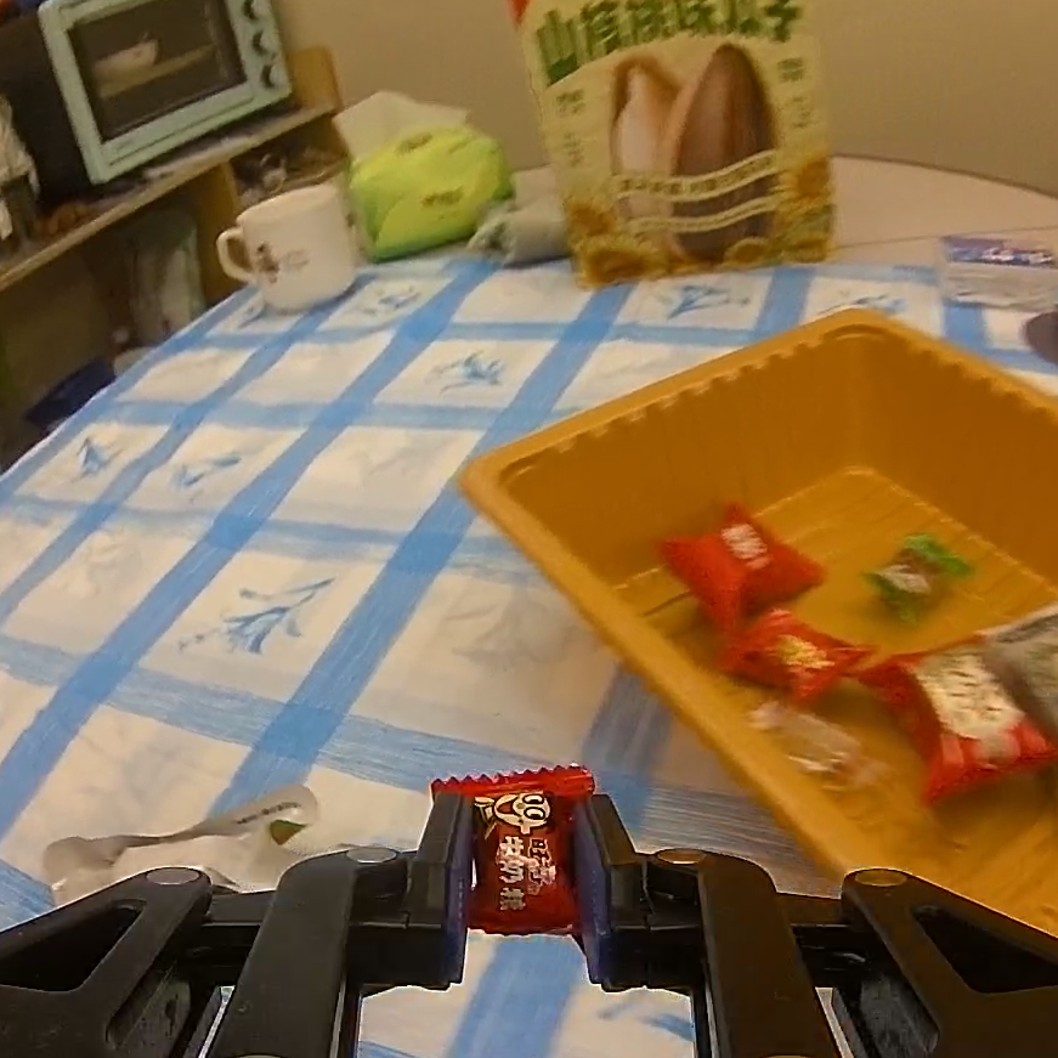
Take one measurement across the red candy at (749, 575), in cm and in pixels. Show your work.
True size ≈ 3.5 cm
Endpoints: (721, 525), (766, 606)
Size in the image = sqrt((766 - 721)^2 + (606 - 525)^2) = 93 px
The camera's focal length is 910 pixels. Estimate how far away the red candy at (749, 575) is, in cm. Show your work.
Depth = focal length * true size / size in the image = 910 * 3.5 / 93 = 34.2 cm
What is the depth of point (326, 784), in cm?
31.9
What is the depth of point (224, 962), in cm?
8.3
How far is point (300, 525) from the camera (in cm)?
45.1
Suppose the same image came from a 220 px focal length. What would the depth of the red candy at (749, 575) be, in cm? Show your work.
Depth = focal length * true size / size in the image = 220 * 3.5 / 93 = 8.3 cm
